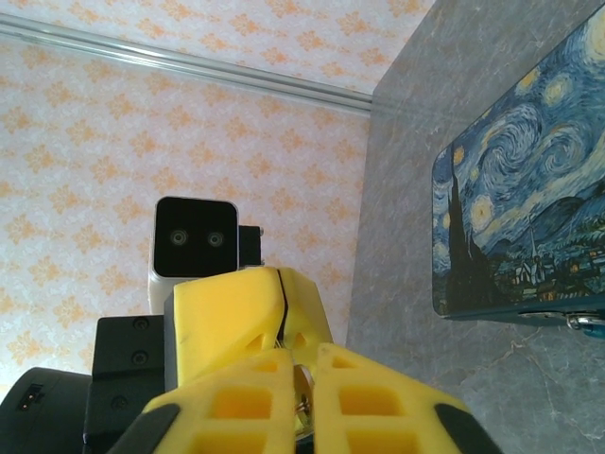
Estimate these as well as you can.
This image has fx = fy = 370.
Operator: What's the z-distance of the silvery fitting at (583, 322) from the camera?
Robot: approximately 185 millimeters
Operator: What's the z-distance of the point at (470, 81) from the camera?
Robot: approximately 407 millimeters
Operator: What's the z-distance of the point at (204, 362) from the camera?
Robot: approximately 96 millimeters
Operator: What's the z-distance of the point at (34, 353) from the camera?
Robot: approximately 681 millimeters
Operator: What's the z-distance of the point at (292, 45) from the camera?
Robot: approximately 715 millimeters
